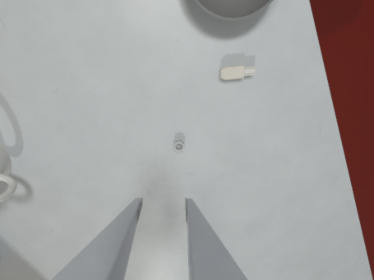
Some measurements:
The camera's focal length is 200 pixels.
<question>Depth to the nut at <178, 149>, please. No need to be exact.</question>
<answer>31 centimeters</answer>
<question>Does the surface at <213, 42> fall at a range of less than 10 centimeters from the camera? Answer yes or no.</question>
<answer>no</answer>
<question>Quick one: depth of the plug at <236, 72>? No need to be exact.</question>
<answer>28 centimeters</answer>
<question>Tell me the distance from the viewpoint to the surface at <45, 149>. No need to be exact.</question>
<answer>30 centimeters</answer>
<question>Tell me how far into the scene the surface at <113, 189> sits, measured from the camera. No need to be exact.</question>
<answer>33 centimeters</answer>
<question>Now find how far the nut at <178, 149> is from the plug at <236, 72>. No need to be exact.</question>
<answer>14 centimeters</answer>
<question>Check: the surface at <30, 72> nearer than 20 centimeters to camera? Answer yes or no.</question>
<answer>no</answer>
